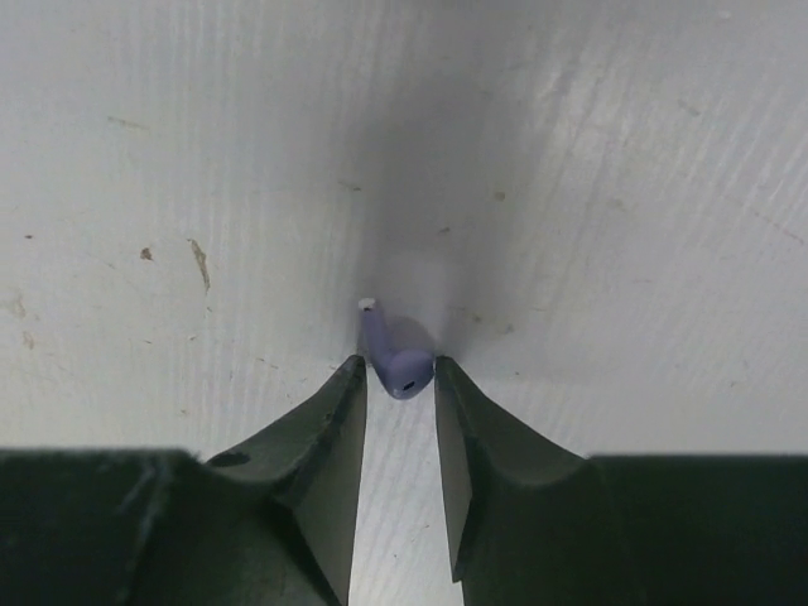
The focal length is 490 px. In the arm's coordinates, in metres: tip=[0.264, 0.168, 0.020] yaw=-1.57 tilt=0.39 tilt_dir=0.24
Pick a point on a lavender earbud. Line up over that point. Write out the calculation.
Lavender earbud: at (405, 371)
Where the gripper would land: (401, 364)
Offset right in the picture ≈ 0.002 m
Offset up in the picture ≈ -0.001 m
Picture right, in the arm's axes = (cos(yaw), sin(yaw)) = (cos(-1.57), sin(-1.57)) = (0.001, -1.000)
Picture up, in the arm's axes = (-sin(yaw), cos(yaw)) = (1.000, 0.001)
Move = offset right · picture right + offset up · picture up = 0.002 · (0.001, -1.000) + (-0.001) · (1.000, 0.001) = (-0.001, -0.002) m
Target = tip + move = (0.264, 0.168) + (-0.001, -0.002) = (0.263, 0.166) m
Length of the move = √((-0.001)² + (-0.002)²) = 0.002 m
Already lined up (within 0.02 m)? 0.002 < 0.02, so yes
